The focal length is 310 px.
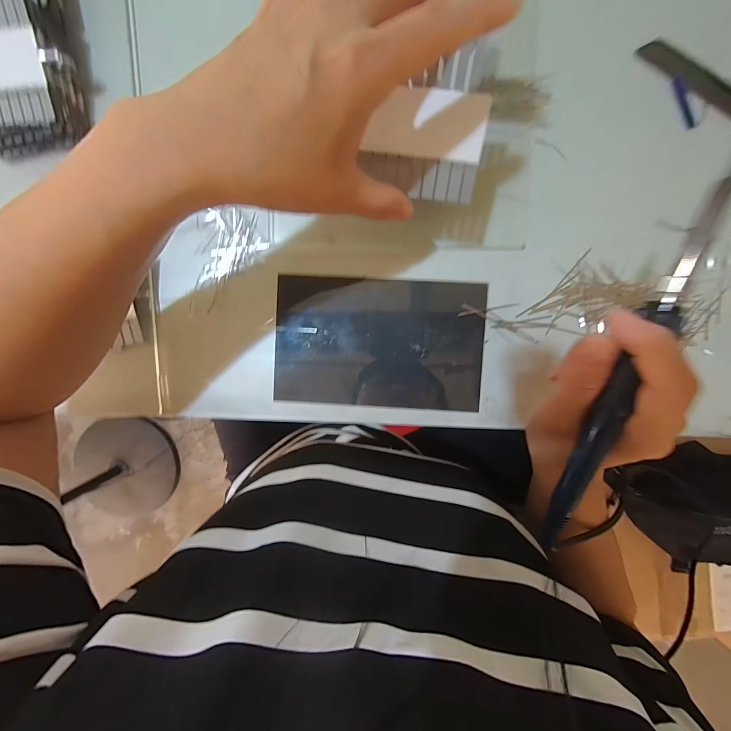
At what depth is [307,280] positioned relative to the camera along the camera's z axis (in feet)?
0.849

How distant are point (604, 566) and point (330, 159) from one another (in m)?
0.358

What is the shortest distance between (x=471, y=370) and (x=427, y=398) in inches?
1.75

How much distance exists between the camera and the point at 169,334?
0.263m

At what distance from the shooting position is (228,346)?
26.1cm

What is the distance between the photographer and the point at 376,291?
0.258 metres

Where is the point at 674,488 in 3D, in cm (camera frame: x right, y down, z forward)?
(43.1, 17.2, 43.2)

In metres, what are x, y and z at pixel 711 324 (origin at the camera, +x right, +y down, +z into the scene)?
(0.269, -0.032, 0.241)

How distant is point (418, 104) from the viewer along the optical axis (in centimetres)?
18.1

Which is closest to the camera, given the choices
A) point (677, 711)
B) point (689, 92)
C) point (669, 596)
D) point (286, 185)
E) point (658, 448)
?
point (286, 185)

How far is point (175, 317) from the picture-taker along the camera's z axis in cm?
26.1

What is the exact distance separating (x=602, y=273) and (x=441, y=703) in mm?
293

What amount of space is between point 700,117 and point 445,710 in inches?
16.46

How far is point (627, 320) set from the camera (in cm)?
14.6

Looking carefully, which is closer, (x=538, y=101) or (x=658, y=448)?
(x=658, y=448)

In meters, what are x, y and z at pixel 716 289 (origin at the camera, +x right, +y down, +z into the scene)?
(0.272, -0.059, 0.240)

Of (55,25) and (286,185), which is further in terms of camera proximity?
(55,25)

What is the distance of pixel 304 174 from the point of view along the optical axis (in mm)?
140

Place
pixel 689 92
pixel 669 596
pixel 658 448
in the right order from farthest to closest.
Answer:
pixel 669 596 → pixel 689 92 → pixel 658 448

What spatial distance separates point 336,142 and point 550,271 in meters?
0.194

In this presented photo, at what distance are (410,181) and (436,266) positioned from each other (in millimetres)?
76

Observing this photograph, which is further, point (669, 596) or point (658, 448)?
point (669, 596)

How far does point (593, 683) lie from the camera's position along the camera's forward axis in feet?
0.520
